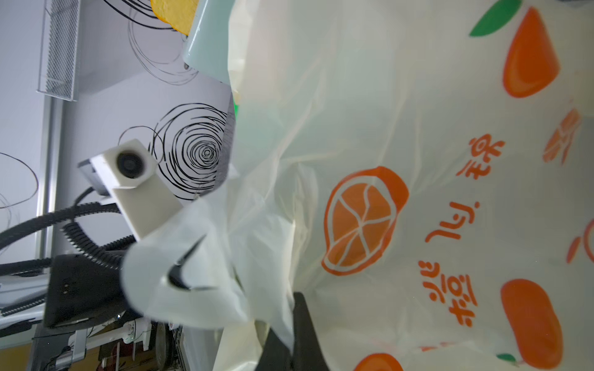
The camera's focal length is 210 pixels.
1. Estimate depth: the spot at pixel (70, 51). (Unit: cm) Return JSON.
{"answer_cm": 44.5}
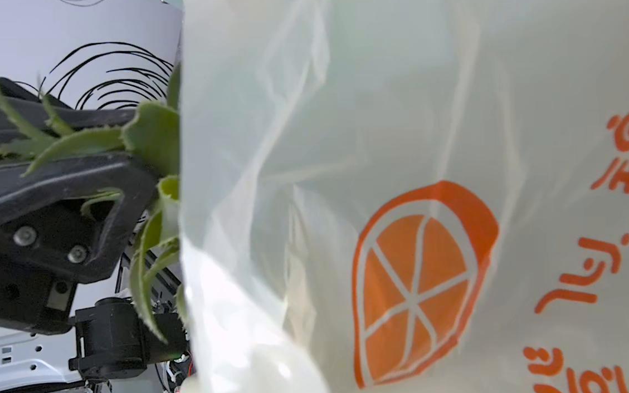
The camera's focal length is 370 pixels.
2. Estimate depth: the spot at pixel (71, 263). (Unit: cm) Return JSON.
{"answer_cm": 14.7}
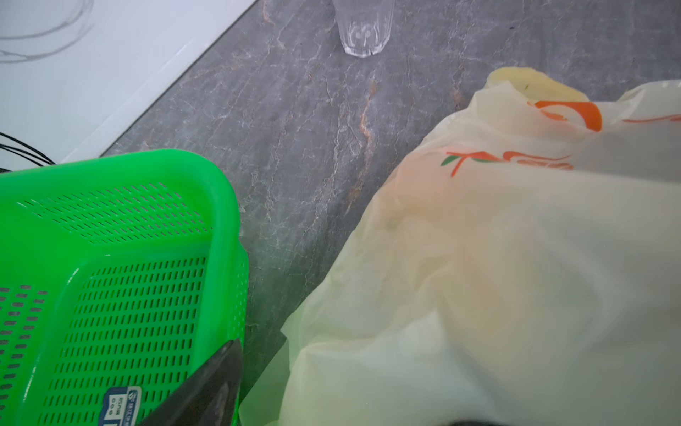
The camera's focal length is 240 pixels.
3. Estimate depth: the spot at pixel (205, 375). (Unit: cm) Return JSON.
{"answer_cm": 7.3}
